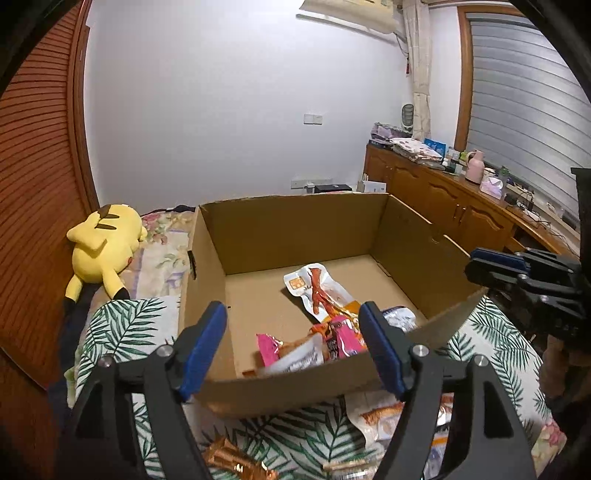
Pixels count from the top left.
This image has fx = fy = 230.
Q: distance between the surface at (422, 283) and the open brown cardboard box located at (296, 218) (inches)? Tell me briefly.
Looks like 8.6 in.
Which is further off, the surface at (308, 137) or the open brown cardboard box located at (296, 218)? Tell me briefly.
It's the surface at (308, 137).
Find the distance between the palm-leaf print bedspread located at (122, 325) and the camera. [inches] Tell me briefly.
About 9.6 in from the camera.
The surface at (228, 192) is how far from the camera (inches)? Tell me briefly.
Depth: 74.9 in.
